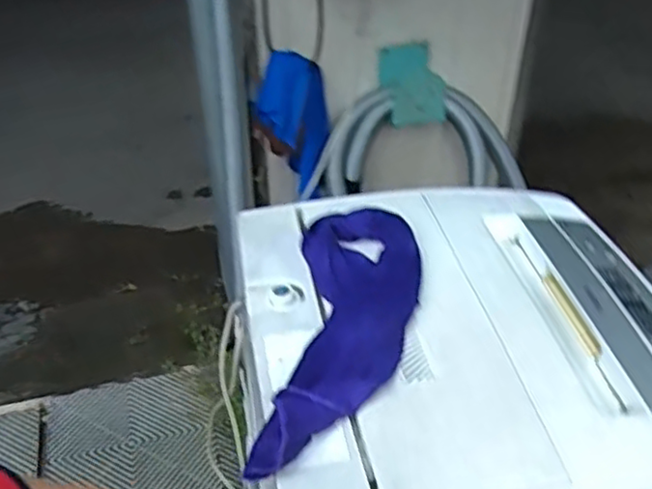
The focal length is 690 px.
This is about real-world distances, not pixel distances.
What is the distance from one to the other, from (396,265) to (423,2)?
0.642 metres

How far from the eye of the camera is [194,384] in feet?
5.711

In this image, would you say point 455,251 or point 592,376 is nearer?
point 592,376

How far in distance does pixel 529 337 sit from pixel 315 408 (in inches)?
10.17

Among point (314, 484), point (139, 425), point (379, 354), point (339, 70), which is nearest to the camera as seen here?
point (314, 484)

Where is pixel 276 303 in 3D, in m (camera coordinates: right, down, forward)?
(-0.052, 0.065, 0.754)

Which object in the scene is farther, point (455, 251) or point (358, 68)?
point (358, 68)

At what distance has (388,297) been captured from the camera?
73.3 centimetres

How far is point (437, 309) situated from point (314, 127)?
1.912 ft

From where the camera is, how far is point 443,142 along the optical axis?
4.196 ft

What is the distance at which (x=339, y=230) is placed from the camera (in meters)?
0.817

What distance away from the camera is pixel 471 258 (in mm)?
809

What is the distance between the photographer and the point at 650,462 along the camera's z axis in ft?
1.971

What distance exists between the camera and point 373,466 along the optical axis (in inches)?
23.54

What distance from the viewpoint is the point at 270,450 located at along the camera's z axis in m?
0.595

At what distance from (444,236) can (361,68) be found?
0.503 meters

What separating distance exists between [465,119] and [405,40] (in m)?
0.178

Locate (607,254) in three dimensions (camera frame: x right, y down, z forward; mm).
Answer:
(366, 13, 876)

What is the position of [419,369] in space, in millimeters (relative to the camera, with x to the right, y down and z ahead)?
(94, 124, 672)

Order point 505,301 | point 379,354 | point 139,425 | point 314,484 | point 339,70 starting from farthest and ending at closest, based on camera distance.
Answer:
point 139,425 > point 339,70 > point 505,301 > point 379,354 > point 314,484

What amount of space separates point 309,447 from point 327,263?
231 mm

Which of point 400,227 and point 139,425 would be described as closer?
point 400,227

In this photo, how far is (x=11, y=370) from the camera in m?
1.698
